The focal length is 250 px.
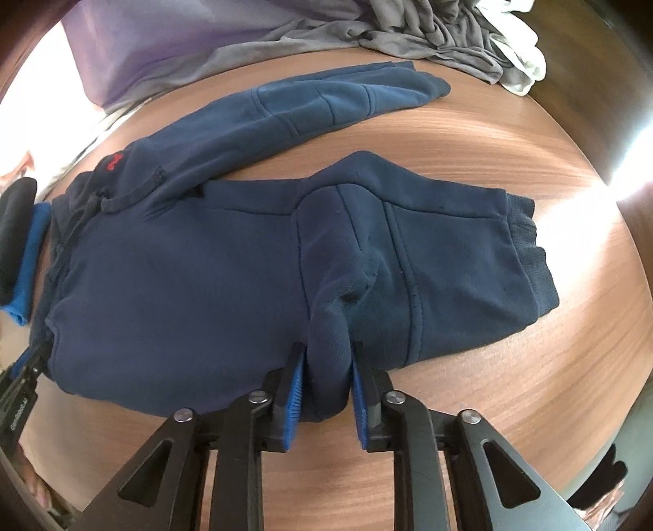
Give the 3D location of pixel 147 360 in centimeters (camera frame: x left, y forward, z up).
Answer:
(11.1, 11.9, -5.3)

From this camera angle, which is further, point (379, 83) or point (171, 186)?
point (379, 83)

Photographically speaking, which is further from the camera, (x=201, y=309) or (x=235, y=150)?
(x=235, y=150)

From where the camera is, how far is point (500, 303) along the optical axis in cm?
12.1

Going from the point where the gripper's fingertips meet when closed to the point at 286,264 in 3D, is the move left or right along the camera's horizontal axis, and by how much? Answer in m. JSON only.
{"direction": "left", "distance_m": 0.024}

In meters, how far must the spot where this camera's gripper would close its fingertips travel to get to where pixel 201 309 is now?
0.08

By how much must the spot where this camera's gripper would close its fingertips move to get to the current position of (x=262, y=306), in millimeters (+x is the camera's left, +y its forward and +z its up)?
(37, 2, 20)

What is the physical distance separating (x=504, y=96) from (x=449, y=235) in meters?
0.30

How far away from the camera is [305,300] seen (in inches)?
5.11

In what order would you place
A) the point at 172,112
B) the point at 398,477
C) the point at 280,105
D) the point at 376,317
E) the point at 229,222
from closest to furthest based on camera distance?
1. the point at 398,477
2. the point at 376,317
3. the point at 229,222
4. the point at 280,105
5. the point at 172,112

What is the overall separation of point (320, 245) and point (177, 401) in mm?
122

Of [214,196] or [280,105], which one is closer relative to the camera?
[214,196]

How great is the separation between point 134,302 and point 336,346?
0.14 m

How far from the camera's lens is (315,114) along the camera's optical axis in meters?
0.17

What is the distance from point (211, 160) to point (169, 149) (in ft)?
0.19

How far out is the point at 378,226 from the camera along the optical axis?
0.14m

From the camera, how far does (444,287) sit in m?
0.13

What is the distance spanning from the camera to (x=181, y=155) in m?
0.16

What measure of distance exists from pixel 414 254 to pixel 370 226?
0.03 m

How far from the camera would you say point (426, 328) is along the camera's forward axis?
0.12 meters

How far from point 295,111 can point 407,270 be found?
0.15 metres

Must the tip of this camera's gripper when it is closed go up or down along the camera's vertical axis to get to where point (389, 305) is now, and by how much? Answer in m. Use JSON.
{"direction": "up", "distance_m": 0.021}

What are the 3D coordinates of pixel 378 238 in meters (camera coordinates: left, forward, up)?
(-0.027, 0.137, 0.020)

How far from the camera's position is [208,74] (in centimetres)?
27.6

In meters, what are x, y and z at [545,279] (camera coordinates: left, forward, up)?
(-0.151, 0.129, -0.003)

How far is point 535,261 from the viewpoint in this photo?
133 mm

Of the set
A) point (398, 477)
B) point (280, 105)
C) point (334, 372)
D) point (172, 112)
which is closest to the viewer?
point (398, 477)
